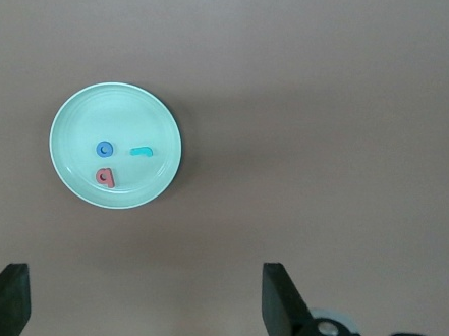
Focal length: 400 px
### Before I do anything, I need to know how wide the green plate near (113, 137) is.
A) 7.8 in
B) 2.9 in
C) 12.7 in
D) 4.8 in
A

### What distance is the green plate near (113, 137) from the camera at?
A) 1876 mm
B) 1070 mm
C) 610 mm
C

